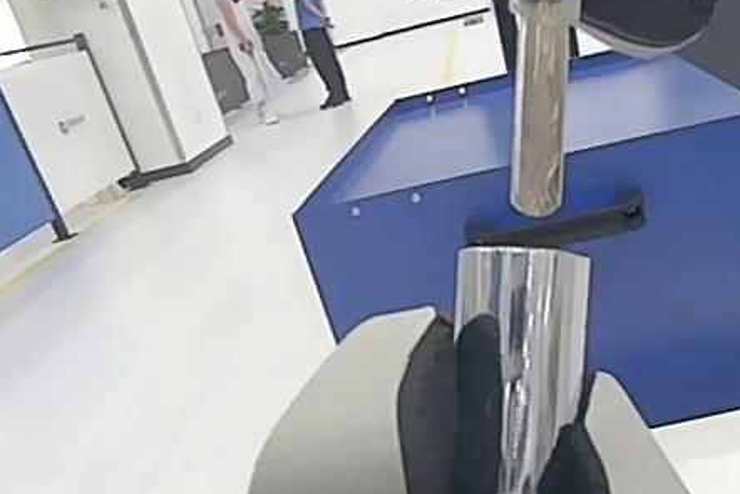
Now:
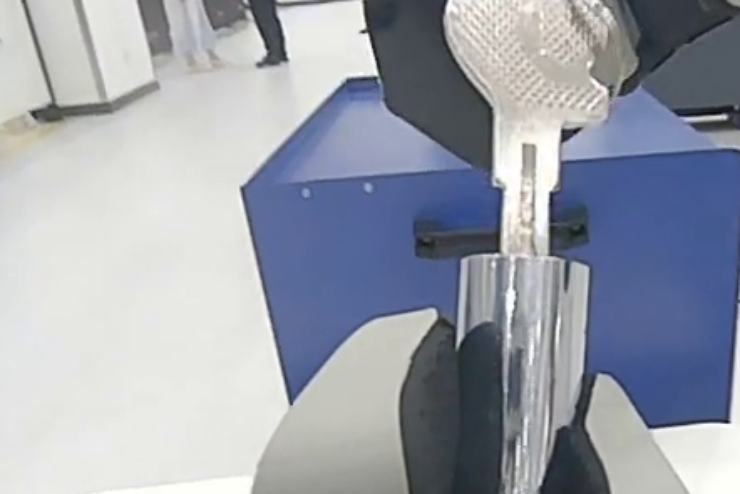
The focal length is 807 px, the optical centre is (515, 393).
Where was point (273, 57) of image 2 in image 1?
[336, 98]
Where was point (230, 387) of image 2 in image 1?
hidden
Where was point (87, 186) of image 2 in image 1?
[175, 244]
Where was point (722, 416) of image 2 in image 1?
out of view
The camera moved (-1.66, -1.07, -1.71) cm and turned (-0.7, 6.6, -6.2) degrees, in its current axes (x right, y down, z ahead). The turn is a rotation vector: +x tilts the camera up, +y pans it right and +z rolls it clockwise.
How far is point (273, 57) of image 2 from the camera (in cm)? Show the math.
In image 1: (336, 98)
Lens distortion: small
Without the rotation = (336, 98) rotated by (0.7, -6.6, 6.2) degrees = (270, 54)
Parallax in x = 270 - 273 = -3 px, too small to triangulate
Depth by eye ~ 625.2 cm
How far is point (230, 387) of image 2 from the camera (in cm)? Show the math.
In image 1: hidden, so can't triangulate
Depth by eye ~ 207.7 cm
